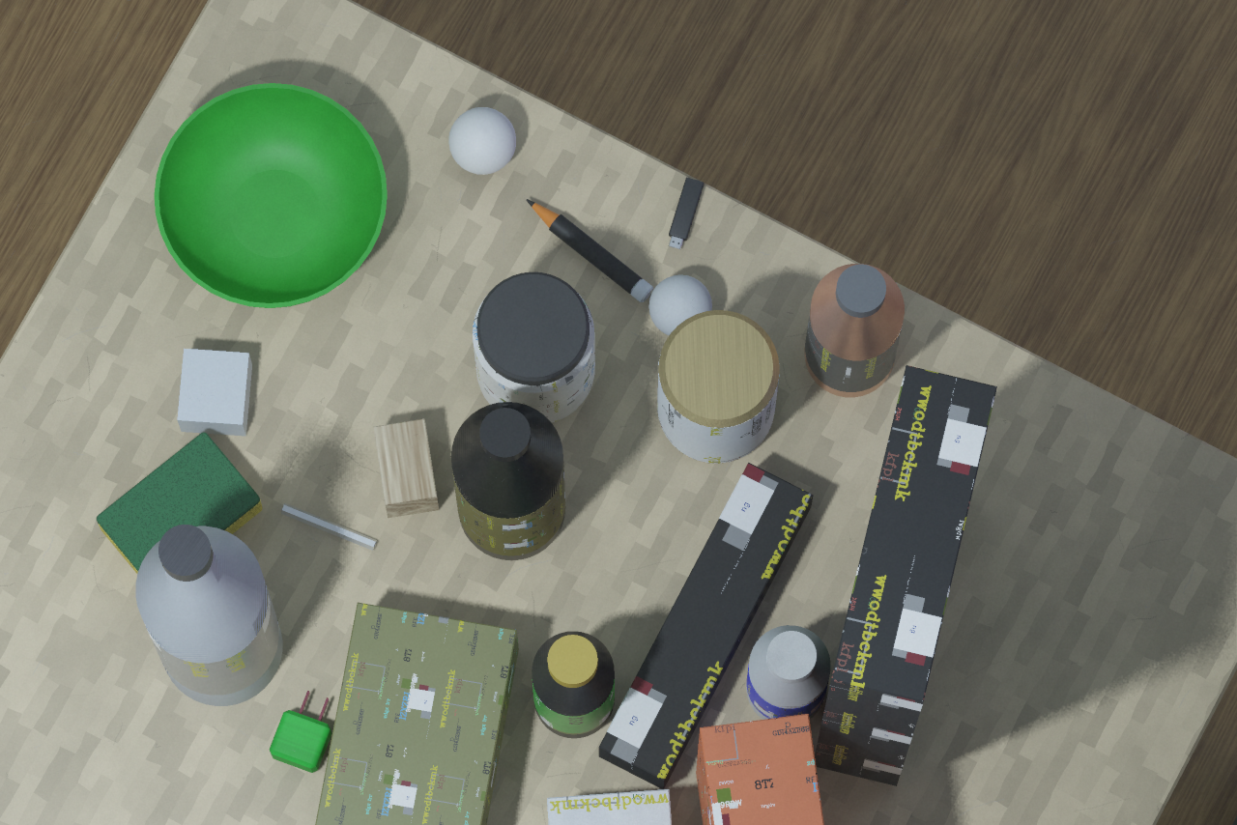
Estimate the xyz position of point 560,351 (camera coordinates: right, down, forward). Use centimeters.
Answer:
(-3.5, -3.7, 331.7)

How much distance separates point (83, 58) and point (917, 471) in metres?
1.454

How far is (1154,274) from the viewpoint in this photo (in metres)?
4.350

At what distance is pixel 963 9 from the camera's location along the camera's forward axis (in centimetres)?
440.0

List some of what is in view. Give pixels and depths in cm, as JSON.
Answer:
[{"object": "block", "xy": [215, 392], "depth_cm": 339.5}]

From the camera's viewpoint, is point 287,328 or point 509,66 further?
point 509,66

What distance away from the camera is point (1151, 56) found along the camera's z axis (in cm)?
439.1

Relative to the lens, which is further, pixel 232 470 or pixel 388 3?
pixel 388 3

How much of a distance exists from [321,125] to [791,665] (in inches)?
18.66

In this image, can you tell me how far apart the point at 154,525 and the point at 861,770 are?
0.464 m

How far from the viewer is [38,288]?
434.7 centimetres

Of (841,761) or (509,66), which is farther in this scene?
(509,66)

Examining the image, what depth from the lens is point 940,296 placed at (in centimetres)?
434.6

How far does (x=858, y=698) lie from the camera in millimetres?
3116

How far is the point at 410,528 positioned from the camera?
340.9 cm

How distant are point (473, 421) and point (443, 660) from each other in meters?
0.160

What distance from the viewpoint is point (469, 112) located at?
135.21 inches

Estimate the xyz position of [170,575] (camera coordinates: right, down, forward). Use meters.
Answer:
(-0.256, 0.093, 3.109)
